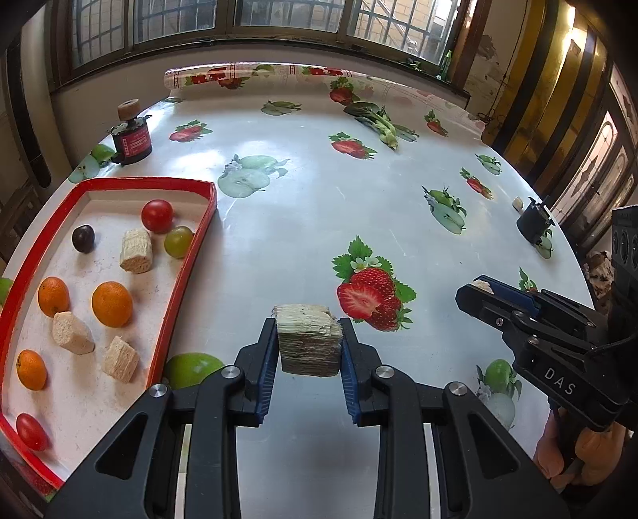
**Question:** Find a green grape. Give the pixel, then the depth in inches.
**Answer:** 177,241, 7.2in

**Question:** Distance from camera: which is greater, point 359,182 or the pale sugarcane chunk @ 309,343?
**Answer:** point 359,182

**Question:** Please compare point 441,109 and the red tomato @ 156,215 and say which is nearer to the camera.
**Answer:** the red tomato @ 156,215

